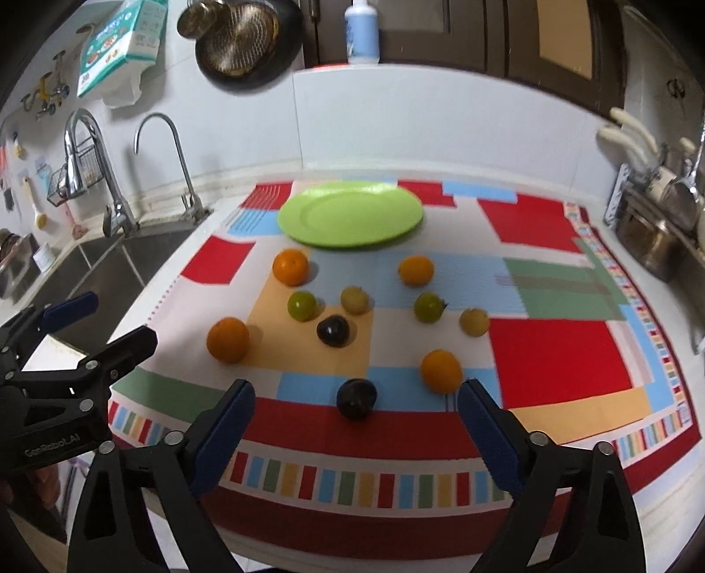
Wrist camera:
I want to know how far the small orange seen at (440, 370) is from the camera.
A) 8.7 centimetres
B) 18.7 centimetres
B)
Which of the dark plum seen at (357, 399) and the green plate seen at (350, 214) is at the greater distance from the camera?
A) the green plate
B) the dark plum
A)
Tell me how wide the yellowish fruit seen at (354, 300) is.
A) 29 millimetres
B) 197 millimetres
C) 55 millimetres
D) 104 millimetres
A)
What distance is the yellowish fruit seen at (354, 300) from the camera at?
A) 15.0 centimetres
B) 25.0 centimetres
B)
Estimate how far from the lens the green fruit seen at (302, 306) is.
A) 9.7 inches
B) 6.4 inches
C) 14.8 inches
A)
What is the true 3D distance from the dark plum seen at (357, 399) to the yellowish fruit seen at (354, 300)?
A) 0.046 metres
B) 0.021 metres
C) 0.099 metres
C)
